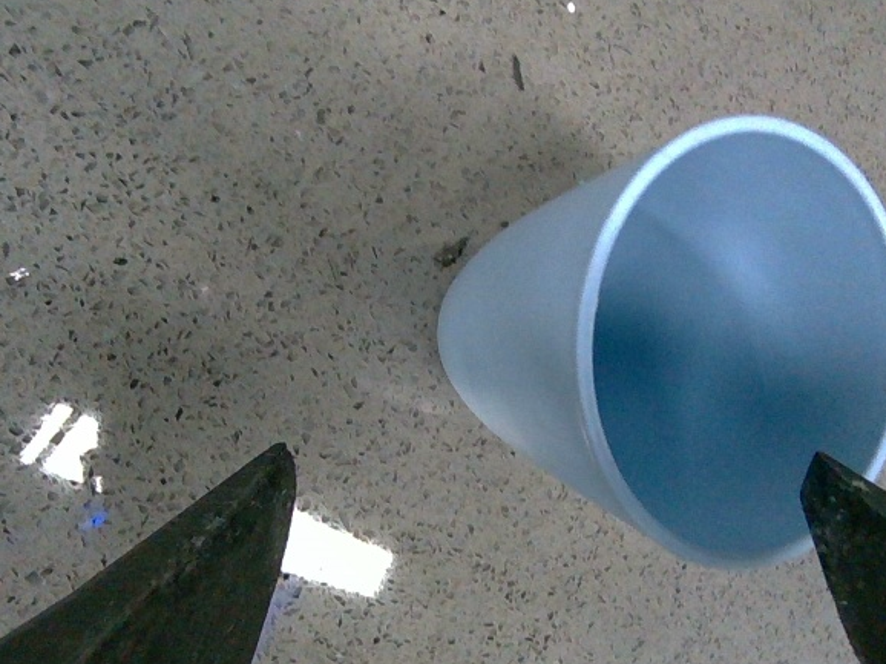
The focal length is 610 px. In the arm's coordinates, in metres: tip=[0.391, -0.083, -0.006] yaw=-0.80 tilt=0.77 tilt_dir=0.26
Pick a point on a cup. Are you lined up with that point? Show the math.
Cup: pixel (690, 325)
Going straight down, the gripper lands at: (543, 487)
Offset right in the picture ≈ 0.067 m
Offset up in the picture ≈ 0.039 m
Picture right, in the arm's axes = (cos(yaw), sin(yaw)) = (cos(-0.80), sin(-0.80)) = (0.697, -0.717)
Picture up, in the arm's axes = (-sin(yaw), cos(yaw)) = (0.717, 0.697)
Move = offset right · picture right + offset up · picture up = 0.067 · (0.697, -0.717) + 0.039 · (0.717, 0.697) = (0.075, -0.021) m
Target = tip + move = (0.391, -0.083) + (0.075, -0.021) = (0.466, -0.104) m
Distance to move = √(0.075² + (-0.021)²) = 0.078 m
Lined up (within 0.02 m)? 0.078 ≥ 0.02, so no
